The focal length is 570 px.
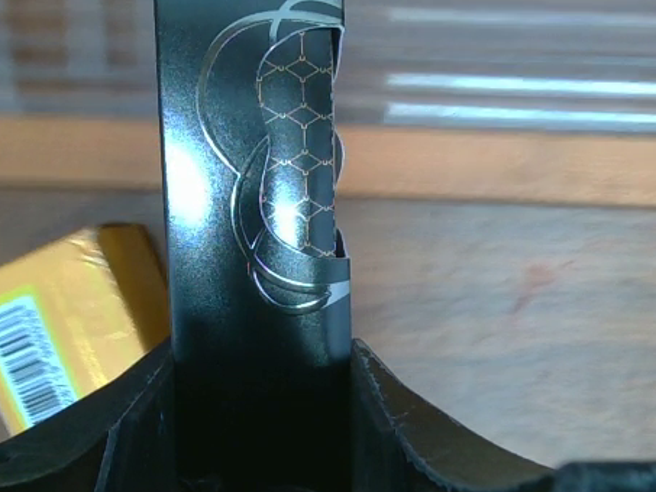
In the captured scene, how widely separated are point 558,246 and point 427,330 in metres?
0.052

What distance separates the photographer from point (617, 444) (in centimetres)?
19.8

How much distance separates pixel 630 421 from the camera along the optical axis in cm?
19.7

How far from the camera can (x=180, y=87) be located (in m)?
0.116

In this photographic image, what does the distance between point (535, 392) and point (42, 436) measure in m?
0.164

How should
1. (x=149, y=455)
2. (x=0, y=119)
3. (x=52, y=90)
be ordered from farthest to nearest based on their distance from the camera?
1. (x=52, y=90)
2. (x=0, y=119)
3. (x=149, y=455)

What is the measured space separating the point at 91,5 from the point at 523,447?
211 mm

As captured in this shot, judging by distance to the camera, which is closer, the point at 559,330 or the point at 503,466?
the point at 503,466

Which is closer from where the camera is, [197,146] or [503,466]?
[503,466]

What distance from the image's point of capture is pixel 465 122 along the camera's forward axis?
18.7cm

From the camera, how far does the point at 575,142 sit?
16.8cm

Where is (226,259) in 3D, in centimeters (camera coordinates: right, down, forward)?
(-2.2, 0.3, 11.9)

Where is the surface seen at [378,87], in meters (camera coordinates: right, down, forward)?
(0.016, -0.051, 0.185)

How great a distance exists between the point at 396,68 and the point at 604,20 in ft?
0.221

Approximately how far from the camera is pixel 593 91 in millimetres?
186

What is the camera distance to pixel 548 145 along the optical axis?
0.168 m

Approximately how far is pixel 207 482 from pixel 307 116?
8.1 centimetres

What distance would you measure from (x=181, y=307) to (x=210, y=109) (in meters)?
0.042

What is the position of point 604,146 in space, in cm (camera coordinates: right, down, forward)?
(8.0, -2.9, 16.8)

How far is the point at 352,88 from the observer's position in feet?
0.607

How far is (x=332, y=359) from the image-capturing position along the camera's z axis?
12.3cm

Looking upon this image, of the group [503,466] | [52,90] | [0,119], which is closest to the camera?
[503,466]

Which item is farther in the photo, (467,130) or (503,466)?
(467,130)
